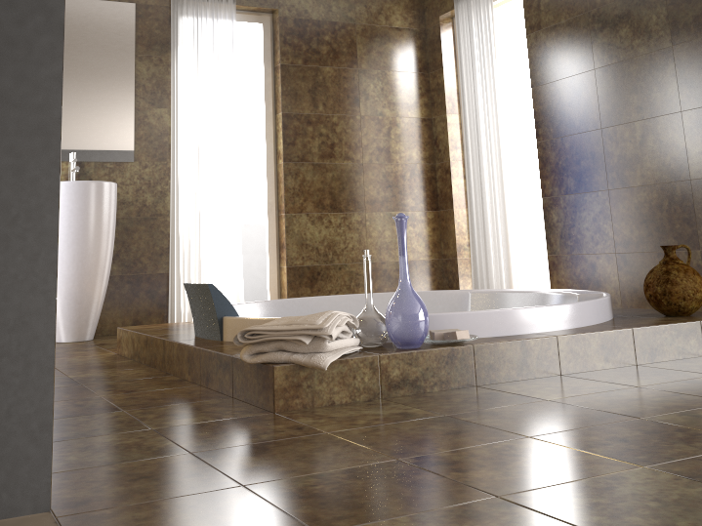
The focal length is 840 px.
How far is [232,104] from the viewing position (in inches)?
225

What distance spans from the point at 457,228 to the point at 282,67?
1.75 metres

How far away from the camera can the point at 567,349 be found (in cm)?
293

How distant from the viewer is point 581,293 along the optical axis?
3.79 metres

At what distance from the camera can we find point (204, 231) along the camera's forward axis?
5630 millimetres

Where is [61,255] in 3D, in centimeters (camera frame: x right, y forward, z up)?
(-164, 488, 5)

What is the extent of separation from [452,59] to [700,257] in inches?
105

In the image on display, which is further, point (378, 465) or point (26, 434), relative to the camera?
point (378, 465)

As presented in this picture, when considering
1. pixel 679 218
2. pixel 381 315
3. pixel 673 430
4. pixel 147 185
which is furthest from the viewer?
pixel 147 185

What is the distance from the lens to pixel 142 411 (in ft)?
8.46

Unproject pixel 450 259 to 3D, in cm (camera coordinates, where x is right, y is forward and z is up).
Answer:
(74, 642, 4)

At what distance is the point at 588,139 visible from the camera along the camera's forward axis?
16.5 feet

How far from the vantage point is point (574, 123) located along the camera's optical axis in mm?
5114

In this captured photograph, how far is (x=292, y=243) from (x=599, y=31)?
250 centimetres

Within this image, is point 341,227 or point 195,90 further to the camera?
point 341,227

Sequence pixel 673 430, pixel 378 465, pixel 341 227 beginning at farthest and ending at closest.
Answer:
pixel 341 227
pixel 673 430
pixel 378 465

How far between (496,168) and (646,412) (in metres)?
3.68

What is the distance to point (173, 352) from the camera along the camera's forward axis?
132 inches

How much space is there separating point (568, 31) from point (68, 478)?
4.20m

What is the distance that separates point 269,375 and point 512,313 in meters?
0.94

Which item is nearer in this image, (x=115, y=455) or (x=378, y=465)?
(x=378, y=465)

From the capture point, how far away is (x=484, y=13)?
226 inches

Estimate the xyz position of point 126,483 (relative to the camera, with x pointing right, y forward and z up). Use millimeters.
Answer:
(-433, 1761, -412)
